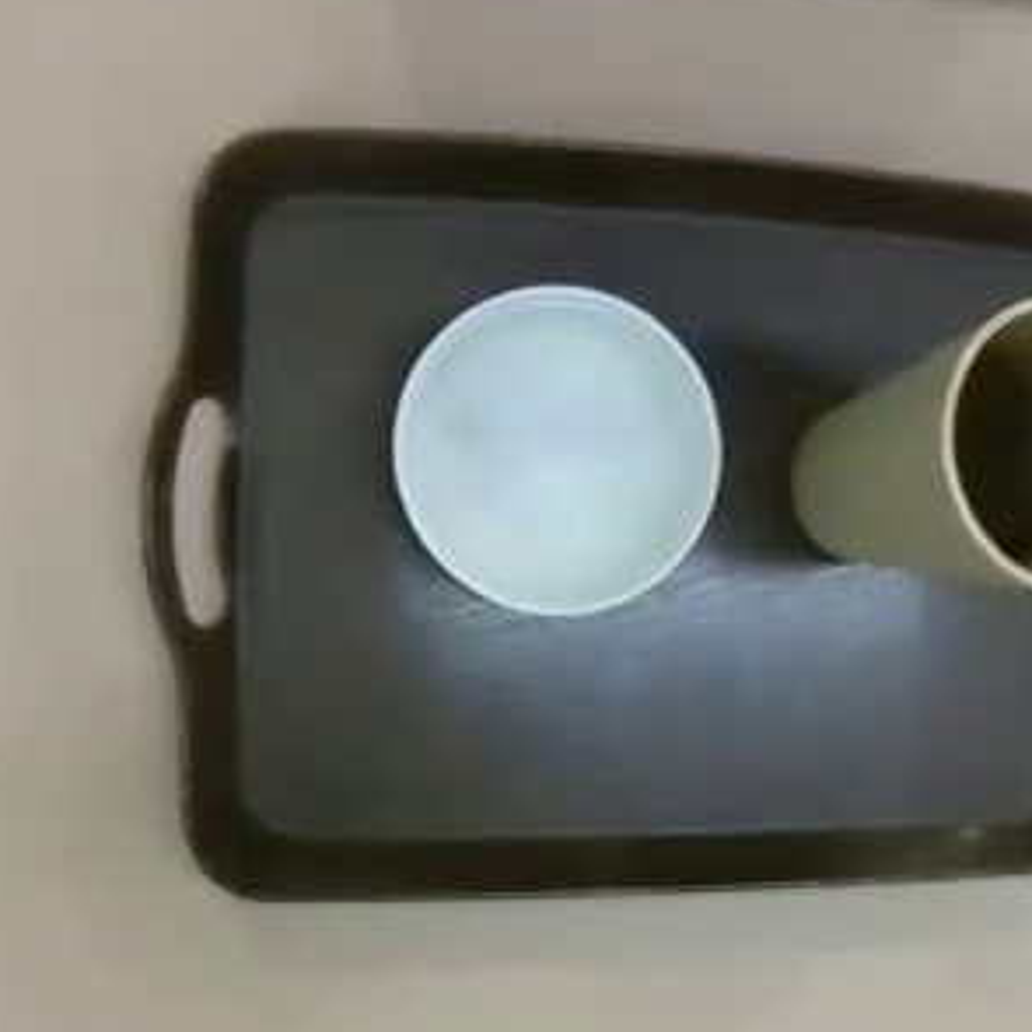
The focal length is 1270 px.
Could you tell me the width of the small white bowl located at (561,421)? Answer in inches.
5.0 inches

